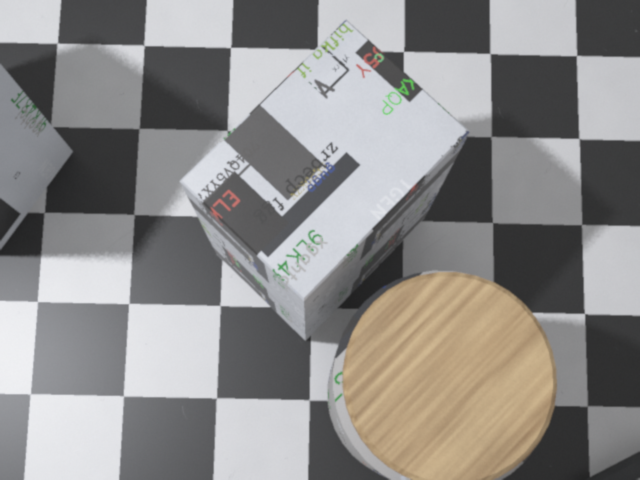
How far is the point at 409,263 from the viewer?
533 millimetres

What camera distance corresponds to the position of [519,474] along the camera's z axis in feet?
1.679

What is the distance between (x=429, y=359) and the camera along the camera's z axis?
1.235 ft

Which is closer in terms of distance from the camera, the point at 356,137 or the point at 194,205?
the point at 356,137

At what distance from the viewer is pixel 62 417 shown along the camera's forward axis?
515 millimetres

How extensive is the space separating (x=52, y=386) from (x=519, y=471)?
0.245 metres

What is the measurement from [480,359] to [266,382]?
0.560ft

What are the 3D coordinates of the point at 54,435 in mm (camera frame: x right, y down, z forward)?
(-137, 101, 513)

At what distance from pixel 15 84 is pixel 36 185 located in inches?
3.80

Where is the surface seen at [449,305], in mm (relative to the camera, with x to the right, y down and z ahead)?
(49, 25, 381)

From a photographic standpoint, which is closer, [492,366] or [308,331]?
[492,366]

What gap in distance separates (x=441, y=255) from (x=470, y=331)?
157 mm

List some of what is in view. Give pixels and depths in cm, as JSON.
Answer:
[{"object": "jar", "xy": [442, 380], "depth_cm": 37.5}]

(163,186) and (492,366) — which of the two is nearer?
(492,366)

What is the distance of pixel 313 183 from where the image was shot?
37.9cm

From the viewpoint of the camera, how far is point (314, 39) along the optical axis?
557 millimetres

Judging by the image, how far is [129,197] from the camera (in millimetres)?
538

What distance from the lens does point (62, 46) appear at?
21.83 inches
